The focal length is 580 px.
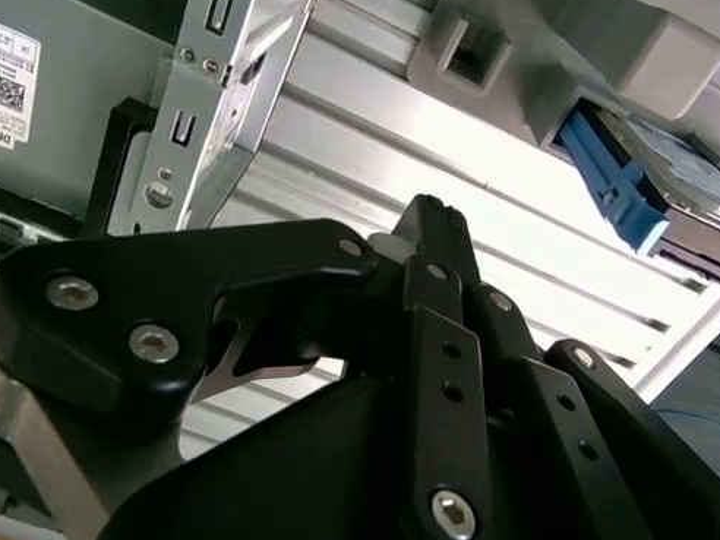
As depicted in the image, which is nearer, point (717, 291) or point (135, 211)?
point (135, 211)

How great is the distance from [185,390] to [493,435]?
0.05 metres

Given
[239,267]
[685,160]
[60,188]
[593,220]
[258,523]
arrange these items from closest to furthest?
[258,523]
[239,267]
[60,188]
[685,160]
[593,220]

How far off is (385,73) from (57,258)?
0.939ft

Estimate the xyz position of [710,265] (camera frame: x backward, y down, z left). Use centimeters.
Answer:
(-21.4, -0.2, -13.4)

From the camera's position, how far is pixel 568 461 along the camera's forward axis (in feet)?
0.26

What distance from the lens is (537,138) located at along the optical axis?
31.3 centimetres

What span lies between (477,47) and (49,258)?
0.28 metres

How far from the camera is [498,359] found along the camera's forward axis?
106mm

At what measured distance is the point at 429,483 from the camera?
66 millimetres

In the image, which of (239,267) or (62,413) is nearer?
(62,413)

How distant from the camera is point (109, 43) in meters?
0.19

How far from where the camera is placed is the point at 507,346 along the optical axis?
0.358 feet

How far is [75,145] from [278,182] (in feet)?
0.60

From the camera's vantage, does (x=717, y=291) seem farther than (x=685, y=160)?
Yes

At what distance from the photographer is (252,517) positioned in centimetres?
6.3

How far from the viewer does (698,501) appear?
0.282 ft

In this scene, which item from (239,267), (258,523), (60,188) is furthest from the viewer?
(60,188)

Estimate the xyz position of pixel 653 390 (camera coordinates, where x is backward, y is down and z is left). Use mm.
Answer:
(-449, 96, -234)

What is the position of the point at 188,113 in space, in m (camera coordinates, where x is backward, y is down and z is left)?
(-0.181, -0.048, 0.053)

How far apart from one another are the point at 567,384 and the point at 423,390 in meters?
0.03

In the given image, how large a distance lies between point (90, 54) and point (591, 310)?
14.04 inches

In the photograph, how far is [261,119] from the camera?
35.0cm
